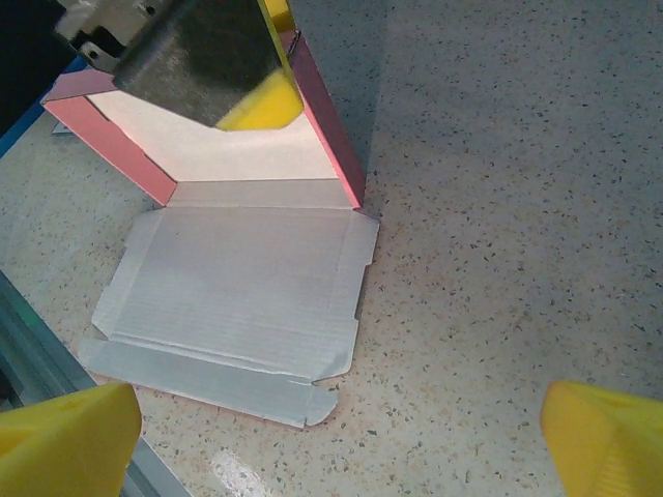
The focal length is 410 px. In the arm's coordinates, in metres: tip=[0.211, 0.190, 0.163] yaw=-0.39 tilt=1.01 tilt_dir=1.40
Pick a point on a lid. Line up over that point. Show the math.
Lid: at (243, 285)
Going straight down, the gripper lands at: (432, 447)
Gap right in the picture ≈ -0.128 m
Gap up in the picture ≈ 0.116 m
Picture right, in the arm's axes = (cos(yaw), sin(yaw)) = (cos(-0.39), sin(-0.39)) = (0.925, -0.380)
Picture up, in the arm's axes = (-sin(yaw), cos(yaw)) = (0.380, 0.925)
Move = gap right × picture right + gap up × picture up = -0.128 × (0.925, -0.380) + 0.116 × (0.380, 0.925) = (-0.074, 0.156) m
New position = tip + move = (0.211, 0.190) + (-0.074, 0.156) = (0.137, 0.346) m
Length of the move = √((-0.074)² + 0.156²) = 0.173 m
Already lined up (within 0.02 m)? 0.173 ≥ 0.02, so no
